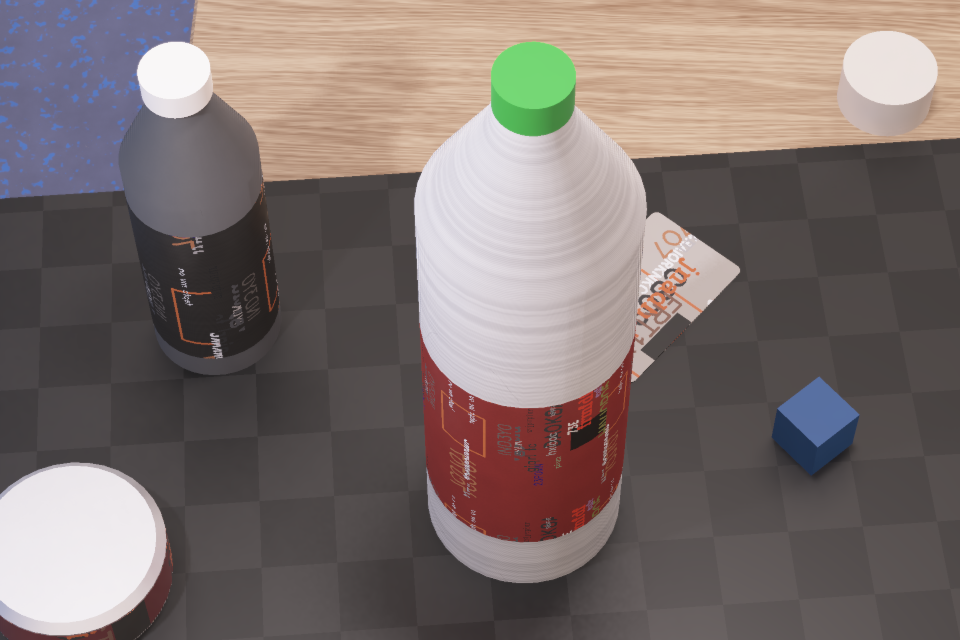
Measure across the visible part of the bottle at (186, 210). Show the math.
Real size ≈ 5.9 cm
Edges: (131, 222), (264, 194)
Size in pixels = √((264 − 131)² + (222 − 194)²) = 136 px
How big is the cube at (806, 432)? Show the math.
Real size ≈ 3.6 cm
Edges: (787, 452), (841, 399)
Size in pixels = √((841 − 787)² + (452 − 399)²) = 76 px
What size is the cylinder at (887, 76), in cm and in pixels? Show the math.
Real size ≈ 5.4 cm
Edges: (873, 134), (899, 32)
Size in pixels = √((899 − 873)² + (134 − 32)²) = 105 px
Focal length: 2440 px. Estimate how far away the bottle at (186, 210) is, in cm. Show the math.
Depth = focal length × real size / size in pixels = 2440 × 5.9 / 136 = 105.9 cm
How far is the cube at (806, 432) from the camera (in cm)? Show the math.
Depth = focal length × real size / size in pixels = 2440 × 3.6 / 76 = 115.6 cm
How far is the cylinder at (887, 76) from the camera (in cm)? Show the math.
Depth = focal length × real size / size in pixels = 2440 × 5.4 / 105 = 125.5 cm
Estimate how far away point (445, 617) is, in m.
1.085
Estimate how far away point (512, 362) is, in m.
0.936
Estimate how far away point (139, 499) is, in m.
1.078
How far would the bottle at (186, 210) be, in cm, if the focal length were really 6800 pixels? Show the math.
Depth = focal length × real size / size in pixels = 6800 × 5.9 / 136 = 295.0 cm
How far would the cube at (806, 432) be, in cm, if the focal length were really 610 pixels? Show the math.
Depth = focal length × real size / size in pixels = 610 × 3.6 / 76 = 28.9 cm
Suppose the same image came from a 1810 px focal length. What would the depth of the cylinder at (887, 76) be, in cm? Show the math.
Depth = focal length × real size / size in pixels = 1810 × 5.4 / 105 = 93.1 cm
